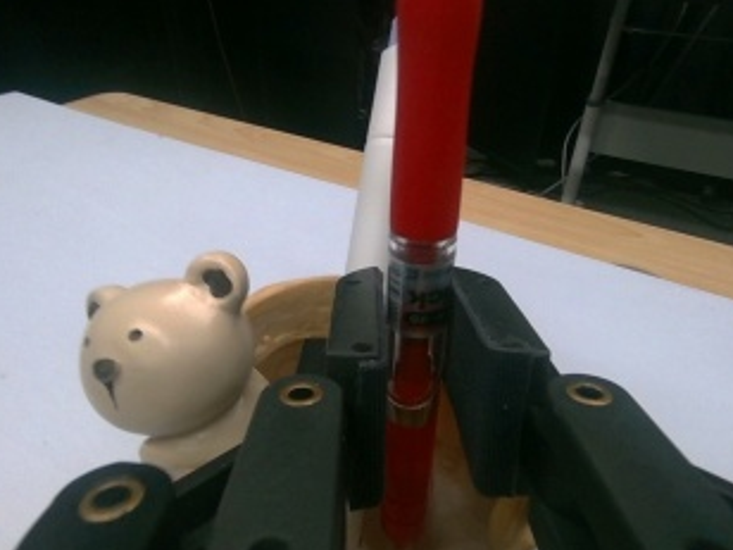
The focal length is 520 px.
From where the picture was taken, the surface at x=1, y=39 is about 100.3 cm away.
Looking through the camera, the surface at x=546, y=96 is about 158.1 cm away.
The photo places the surface at x=310, y=51 at a depth of 141.0 cm.
The z-distance from the camera to the surface at x=534, y=246 is 29.4 cm.
The photo places the surface at x=29, y=489 at a depth of 16.0 cm.
From where the picture was taken, the surface at x=624, y=434 is about 6.1 cm away.
Looking through the camera, the surface at x=331, y=48 is about 142.5 cm away.
